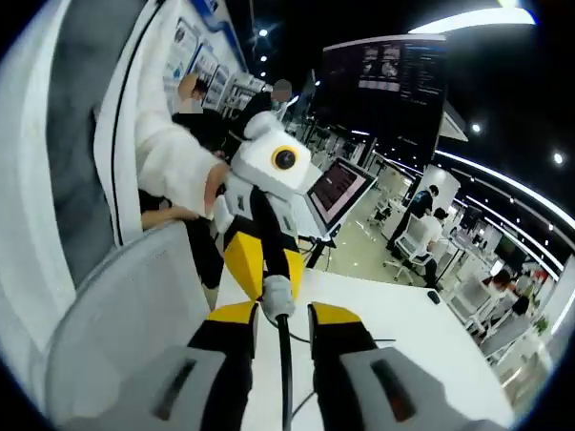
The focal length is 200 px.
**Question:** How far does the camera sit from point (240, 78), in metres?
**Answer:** 3.64

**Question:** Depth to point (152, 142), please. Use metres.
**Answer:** 0.24

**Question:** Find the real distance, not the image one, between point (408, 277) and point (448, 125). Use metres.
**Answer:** 2.53

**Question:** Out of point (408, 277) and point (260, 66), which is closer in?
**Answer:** point (408, 277)

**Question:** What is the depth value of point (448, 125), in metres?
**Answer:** 2.18

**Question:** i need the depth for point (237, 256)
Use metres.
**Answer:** 0.14

